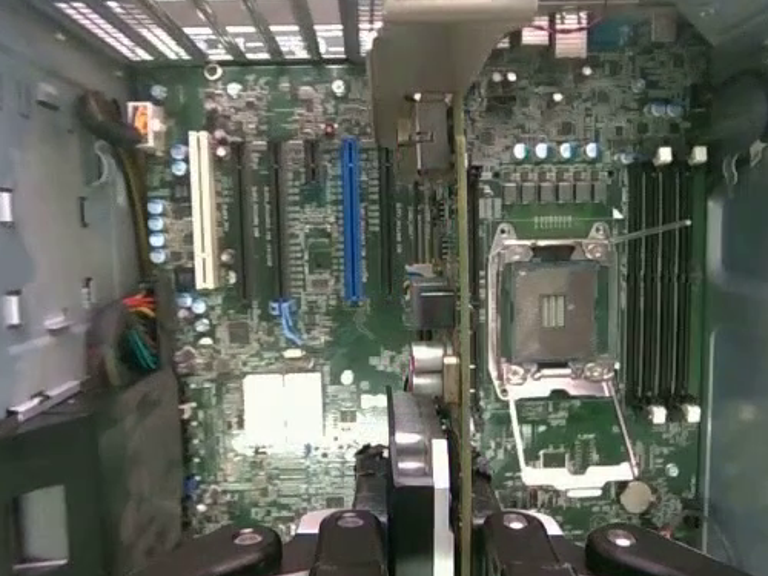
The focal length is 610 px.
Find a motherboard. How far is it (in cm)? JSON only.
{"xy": [306, 255], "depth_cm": 34.5}
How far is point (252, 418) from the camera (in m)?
0.35
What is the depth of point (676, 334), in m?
0.36
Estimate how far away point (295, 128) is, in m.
0.34
